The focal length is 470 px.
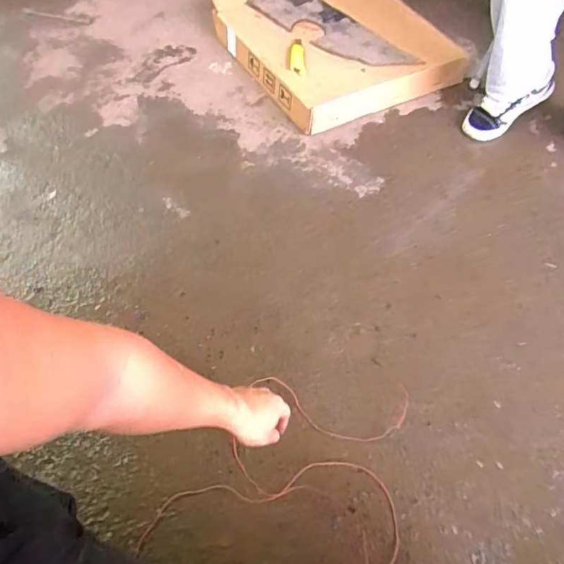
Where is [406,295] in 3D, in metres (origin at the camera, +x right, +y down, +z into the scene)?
(0.262, 0.027, 0.979)

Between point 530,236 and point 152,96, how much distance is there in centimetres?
104.6

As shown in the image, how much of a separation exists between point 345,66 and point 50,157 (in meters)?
0.821

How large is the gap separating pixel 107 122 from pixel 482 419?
3.619 ft

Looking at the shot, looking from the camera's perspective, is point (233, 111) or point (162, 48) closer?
point (233, 111)

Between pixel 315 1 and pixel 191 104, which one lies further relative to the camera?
pixel 315 1

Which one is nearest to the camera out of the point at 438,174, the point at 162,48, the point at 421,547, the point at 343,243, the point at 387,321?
the point at 421,547

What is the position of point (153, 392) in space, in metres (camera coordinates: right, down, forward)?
(-0.119, 0.102, 0.435)

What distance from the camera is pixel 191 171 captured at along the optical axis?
3.669ft

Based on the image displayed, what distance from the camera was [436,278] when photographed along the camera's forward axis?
1.007 meters

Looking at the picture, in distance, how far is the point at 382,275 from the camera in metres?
1.003

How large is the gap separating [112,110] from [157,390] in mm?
1003

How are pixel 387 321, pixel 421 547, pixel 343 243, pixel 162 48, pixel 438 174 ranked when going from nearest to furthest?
1. pixel 421 547
2. pixel 387 321
3. pixel 343 243
4. pixel 438 174
5. pixel 162 48

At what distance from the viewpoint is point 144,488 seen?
0.750 m

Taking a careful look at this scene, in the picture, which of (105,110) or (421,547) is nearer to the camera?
(421,547)

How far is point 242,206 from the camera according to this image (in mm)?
1066

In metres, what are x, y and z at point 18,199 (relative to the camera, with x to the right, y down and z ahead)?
(-0.587, -0.184, 1.027)

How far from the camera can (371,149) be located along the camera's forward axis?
3.983 feet

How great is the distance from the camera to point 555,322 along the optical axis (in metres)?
0.957

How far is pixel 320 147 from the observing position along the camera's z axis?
1.208 meters

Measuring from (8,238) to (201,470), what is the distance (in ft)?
2.053

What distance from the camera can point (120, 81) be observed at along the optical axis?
4.206 ft

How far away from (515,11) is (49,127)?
1.142 meters
